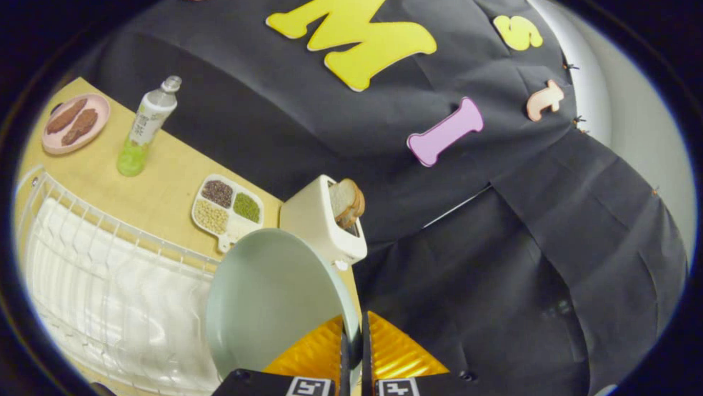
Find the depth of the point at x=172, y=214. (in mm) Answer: about 356 millimeters
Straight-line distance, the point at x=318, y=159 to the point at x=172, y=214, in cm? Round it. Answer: about 44 centimeters
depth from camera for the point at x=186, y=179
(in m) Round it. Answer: about 0.45 meters
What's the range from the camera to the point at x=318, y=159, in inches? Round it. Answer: about 27 inches
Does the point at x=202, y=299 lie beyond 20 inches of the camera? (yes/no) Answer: no
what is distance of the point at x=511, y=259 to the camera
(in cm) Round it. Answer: about 67 centimeters
